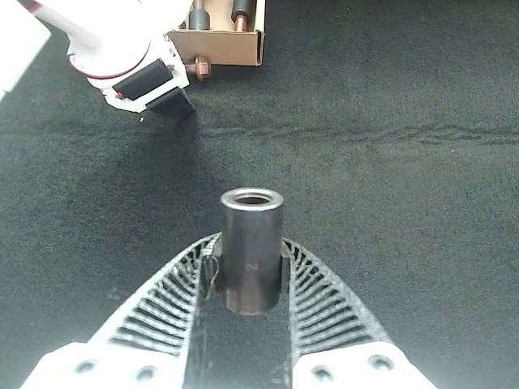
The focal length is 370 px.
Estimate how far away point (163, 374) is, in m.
0.074
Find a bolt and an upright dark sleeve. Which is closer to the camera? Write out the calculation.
Bolt: at (200, 70), depth ≈ 29.6 cm
Upright dark sleeve: at (252, 247), depth ≈ 11.3 cm
Comparison: 11.3 < 29.6
Answer: upright dark sleeve
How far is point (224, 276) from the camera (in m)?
0.121
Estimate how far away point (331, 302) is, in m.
0.098
